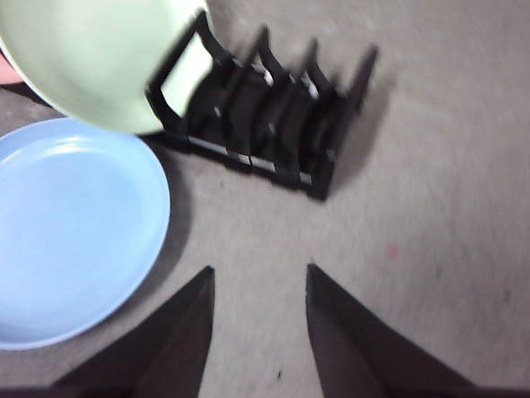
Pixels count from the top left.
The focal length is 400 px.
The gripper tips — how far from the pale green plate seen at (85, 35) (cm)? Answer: 31.0cm
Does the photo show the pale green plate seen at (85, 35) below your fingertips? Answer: no
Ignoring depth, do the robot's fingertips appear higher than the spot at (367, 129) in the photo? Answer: no
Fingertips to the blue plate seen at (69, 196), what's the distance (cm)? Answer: 28.8cm
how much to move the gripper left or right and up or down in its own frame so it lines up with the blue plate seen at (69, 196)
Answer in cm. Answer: left by 16.7cm; down by 6.9cm
